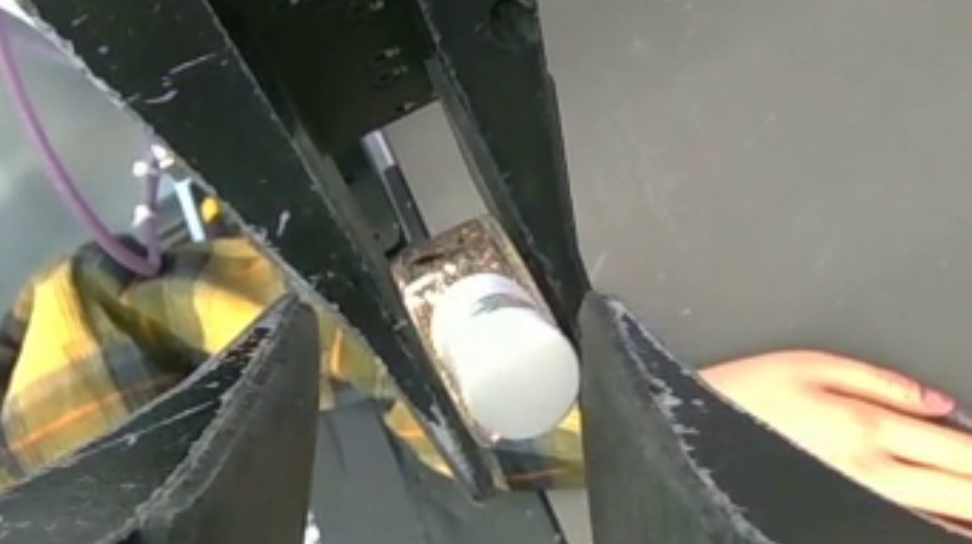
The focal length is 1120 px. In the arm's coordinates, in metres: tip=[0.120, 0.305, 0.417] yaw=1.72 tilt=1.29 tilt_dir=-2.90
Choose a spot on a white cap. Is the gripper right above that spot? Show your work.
White cap: pixel (514, 365)
Going straight down, the gripper lands at: (498, 353)
Gap right in the image ≈ 0.002 m
Gap up in the image ≈ -0.002 m
Image right, in the arm's axes = (cos(yaw), sin(yaw)) = (cos(1.72), sin(1.72)) = (-0.149, 0.989)
Image up, in the arm's axes = (-sin(yaw), cos(yaw)) = (-0.989, -0.149)
Move = gap right × image right + gap up × image up = 0.002 × (-0.149, 0.989) + (-0.002) × (-0.989, -0.149) = (0.002, 0.002) m
New position = tip + move = (0.120, 0.305) + (0.002, 0.002) = (0.122, 0.307) m
Distance to move = √(0.002² + 0.002²) = 0.003 m
Lined up (within 0.02 m)? 0.003 < 0.02, so yes
